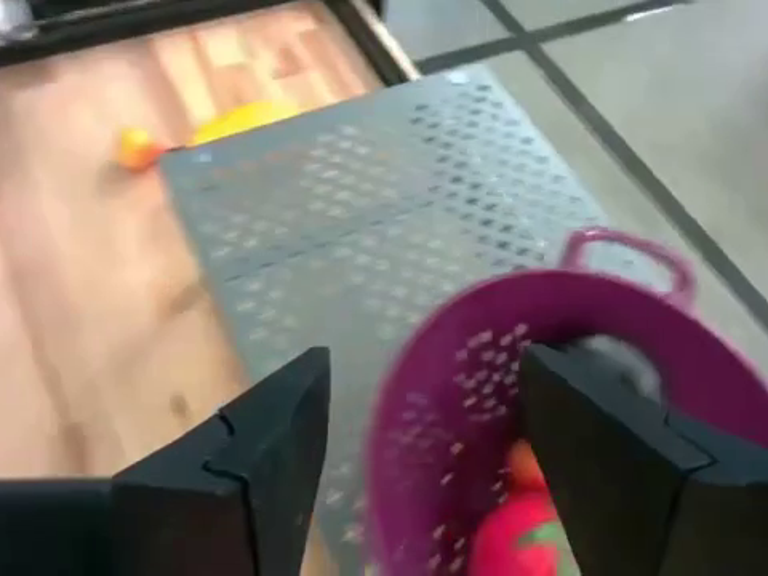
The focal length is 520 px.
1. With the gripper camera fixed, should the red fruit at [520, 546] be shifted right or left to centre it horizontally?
left
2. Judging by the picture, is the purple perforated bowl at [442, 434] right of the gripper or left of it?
right
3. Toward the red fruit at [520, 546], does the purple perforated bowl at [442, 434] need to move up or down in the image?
down
